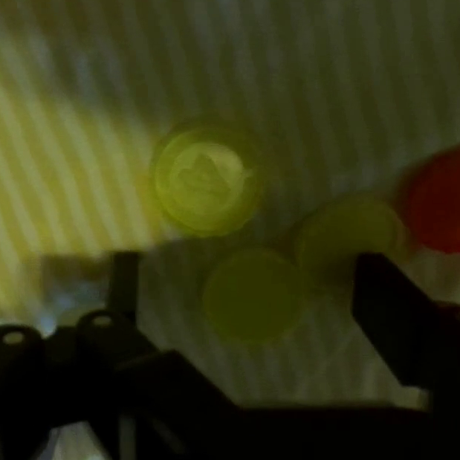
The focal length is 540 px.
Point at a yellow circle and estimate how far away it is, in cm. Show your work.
Location: (255, 296)
Opposite edges: (204, 312), (300, 280)
Apparent size = √((300 − 204)² + (312 − 280)²) = 101 px
True size ≈ 3.0 cm
Distance = focal length × true size / apparent size = 540 × 3.0 / 101 = 16.0 cm
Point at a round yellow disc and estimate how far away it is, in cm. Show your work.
Location: (354, 226)
Opposite edges: (300, 265), (396, 214)
Apparent size = √((396 − 300)² + (265 − 214)²) = 109 px
True size ≈ 3.0 cm
Distance = focal length × true size / apparent size = 540 × 3.0 / 109 = 14.9 cm
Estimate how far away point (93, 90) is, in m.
0.14
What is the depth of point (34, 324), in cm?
16.9
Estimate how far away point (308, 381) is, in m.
0.18
